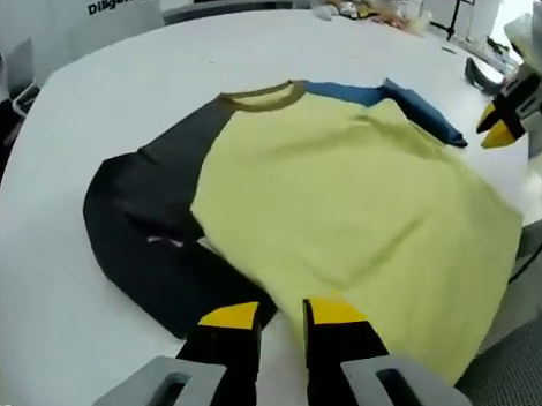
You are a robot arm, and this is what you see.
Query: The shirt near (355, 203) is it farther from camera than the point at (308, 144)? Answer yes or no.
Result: no
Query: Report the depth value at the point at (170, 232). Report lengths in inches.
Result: The depth is 7.4 in.
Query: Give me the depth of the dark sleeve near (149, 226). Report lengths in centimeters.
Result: I'd say 18.4 cm.
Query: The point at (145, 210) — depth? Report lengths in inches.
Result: Roughly 7.6 in.
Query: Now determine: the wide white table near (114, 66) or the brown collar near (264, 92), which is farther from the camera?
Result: It's the wide white table.
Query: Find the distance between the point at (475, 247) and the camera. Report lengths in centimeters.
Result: Approximately 19.1 cm.
